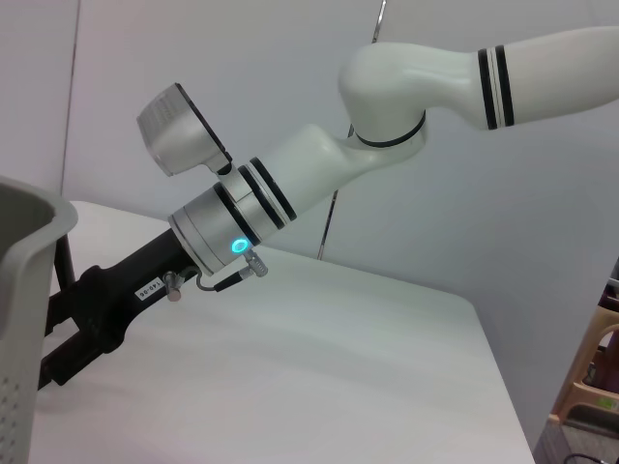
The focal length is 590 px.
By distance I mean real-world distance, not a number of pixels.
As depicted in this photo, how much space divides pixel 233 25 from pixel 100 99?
0.207 meters

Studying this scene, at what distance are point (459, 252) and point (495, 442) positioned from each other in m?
0.339

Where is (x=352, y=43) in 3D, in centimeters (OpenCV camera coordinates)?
(6.2, -24.4, 75.1)

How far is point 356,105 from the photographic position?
0.413 metres

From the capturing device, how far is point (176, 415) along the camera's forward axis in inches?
17.59

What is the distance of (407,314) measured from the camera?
28.18 inches

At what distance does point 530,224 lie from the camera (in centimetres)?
79.0

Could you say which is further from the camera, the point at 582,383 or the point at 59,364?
the point at 582,383

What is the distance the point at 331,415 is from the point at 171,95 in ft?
0.933

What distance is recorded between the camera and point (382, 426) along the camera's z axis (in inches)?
19.43

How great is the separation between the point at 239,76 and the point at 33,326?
57.5cm

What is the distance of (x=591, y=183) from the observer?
2.517 feet

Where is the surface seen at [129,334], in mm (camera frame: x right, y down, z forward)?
(-157, 90, 534)

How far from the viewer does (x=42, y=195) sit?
11.15 inches

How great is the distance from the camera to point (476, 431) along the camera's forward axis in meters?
0.519

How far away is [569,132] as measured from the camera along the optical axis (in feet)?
2.473

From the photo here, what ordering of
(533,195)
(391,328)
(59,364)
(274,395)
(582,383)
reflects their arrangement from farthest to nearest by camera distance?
1. (582,383)
2. (533,195)
3. (391,328)
4. (274,395)
5. (59,364)

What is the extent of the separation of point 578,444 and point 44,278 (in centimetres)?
195.8

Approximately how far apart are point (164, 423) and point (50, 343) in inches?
5.24

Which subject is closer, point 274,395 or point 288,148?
point 288,148

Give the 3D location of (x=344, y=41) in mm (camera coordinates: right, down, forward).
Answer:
(52, -248, 751)

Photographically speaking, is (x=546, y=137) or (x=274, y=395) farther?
(x=546, y=137)

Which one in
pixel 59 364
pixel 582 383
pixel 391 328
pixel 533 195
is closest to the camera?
pixel 59 364
